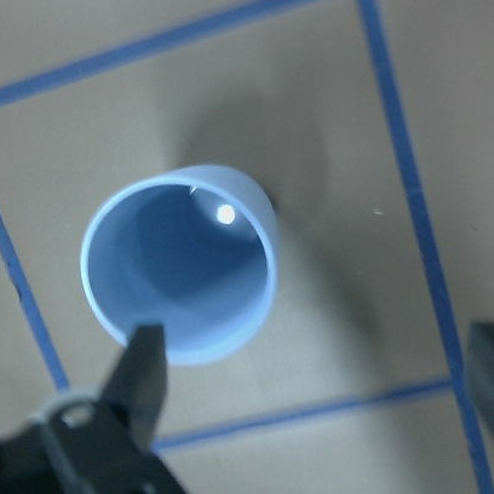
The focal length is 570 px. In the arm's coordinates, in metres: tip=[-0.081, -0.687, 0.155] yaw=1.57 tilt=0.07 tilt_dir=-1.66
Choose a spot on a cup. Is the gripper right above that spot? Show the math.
Cup: at (181, 246)
Going straight down, the gripper lands at: (321, 213)
Gap right in the picture ≈ -0.077 m
Gap up in the picture ≈ -0.015 m
Picture right, in the arm's axes = (cos(yaw), sin(yaw)) = (cos(1.57), sin(1.57)) = (0.001, 1.000)
Picture up, in the arm's axes = (-sin(yaw), cos(yaw)) = (-1.000, 0.001)
Move = gap right × picture right + gap up × picture up = -0.077 × (0.001, 1.000) + (-0.015) × (-1.000, 0.001) = (0.015, -0.077) m
New position = tip + move = (-0.081, -0.687) + (0.015, -0.077) = (-0.066, -0.764) m
Length of the move = √(0.015² + (-0.077)²) = 0.078 m
Lined up (within 0.02 m)? 0.078 ≥ 0.02, so no
